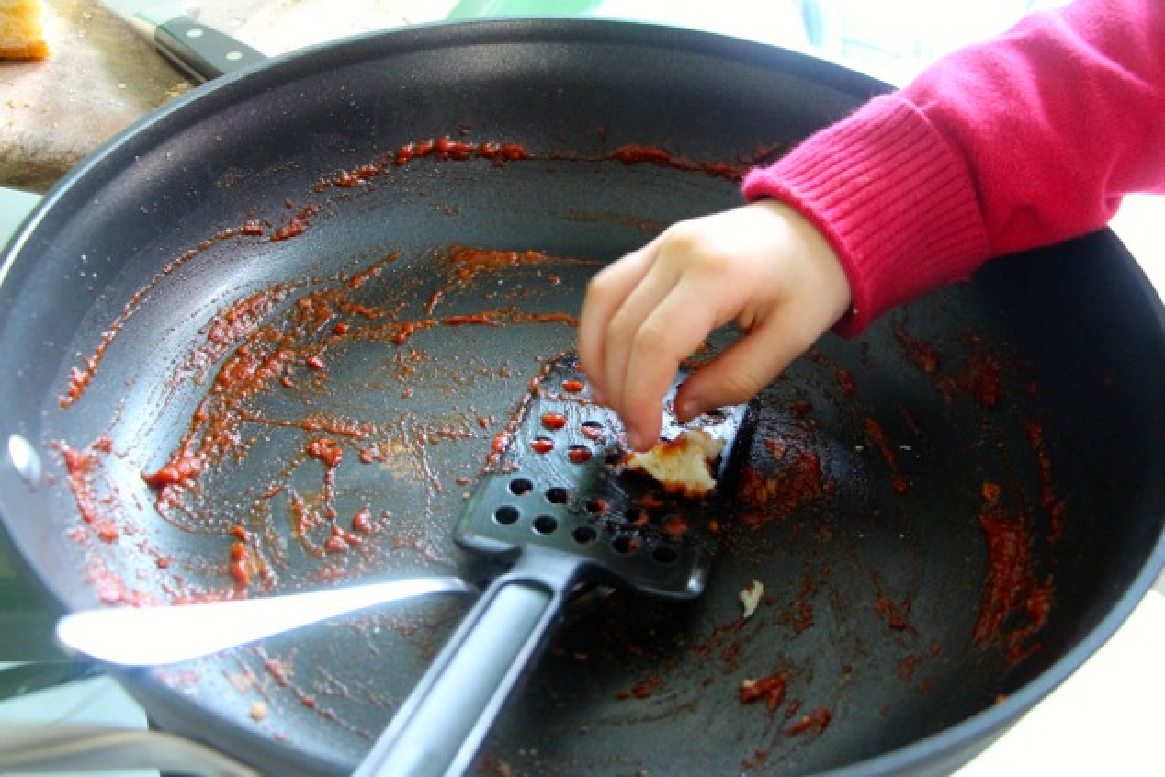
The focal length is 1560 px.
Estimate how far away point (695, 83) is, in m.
0.697
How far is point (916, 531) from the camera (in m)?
0.598
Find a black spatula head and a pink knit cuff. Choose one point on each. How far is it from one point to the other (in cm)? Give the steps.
Black spatula head: pixel (596, 493), depth ≈ 58.3 cm
Pink knit cuff: pixel (882, 204), depth ≈ 57.9 cm
Offset across the image ≈ 15.1 cm
Depth offset = 58.3 − 57.9 = 0.4 cm
Total distance = √(offset across the image² + depth offset²) = √(15.1² + 0.4²) = 15.1 cm
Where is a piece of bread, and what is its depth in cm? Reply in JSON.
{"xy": [682, 463], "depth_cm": 58.4}
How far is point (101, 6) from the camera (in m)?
0.840
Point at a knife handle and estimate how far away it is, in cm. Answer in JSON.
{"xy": [203, 48], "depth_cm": 75.7}
